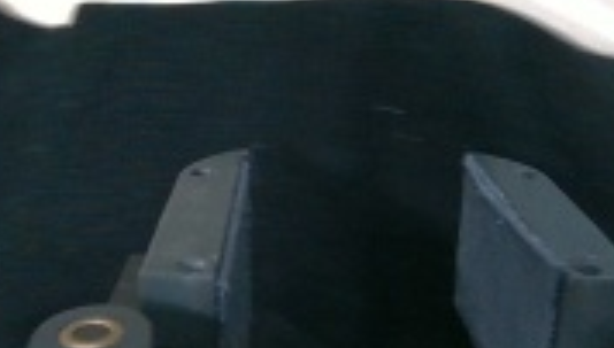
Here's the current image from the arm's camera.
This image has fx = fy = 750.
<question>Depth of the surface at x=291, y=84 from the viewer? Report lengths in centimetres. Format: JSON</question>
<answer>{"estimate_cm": 13.7}</answer>
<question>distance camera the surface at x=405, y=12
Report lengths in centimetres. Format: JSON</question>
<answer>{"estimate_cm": 14.0}</answer>
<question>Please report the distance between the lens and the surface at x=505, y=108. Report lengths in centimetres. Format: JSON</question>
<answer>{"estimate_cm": 12.9}</answer>
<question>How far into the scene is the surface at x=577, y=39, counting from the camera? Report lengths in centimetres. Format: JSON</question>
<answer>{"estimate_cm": 13.9}</answer>
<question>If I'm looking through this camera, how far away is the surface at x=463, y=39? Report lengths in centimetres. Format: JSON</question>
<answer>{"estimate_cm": 13.4}</answer>
